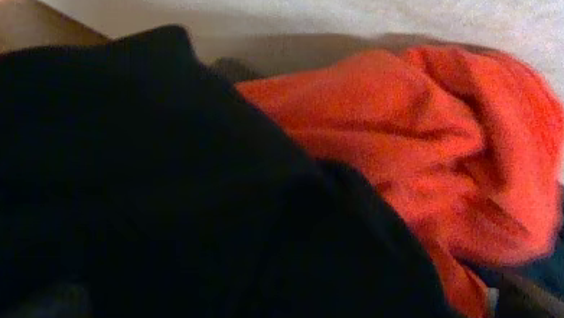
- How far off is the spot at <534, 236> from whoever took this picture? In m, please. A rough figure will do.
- 0.16 metres
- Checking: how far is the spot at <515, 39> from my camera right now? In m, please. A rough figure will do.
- 0.16 metres
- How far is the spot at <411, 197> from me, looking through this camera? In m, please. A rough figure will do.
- 0.15 metres
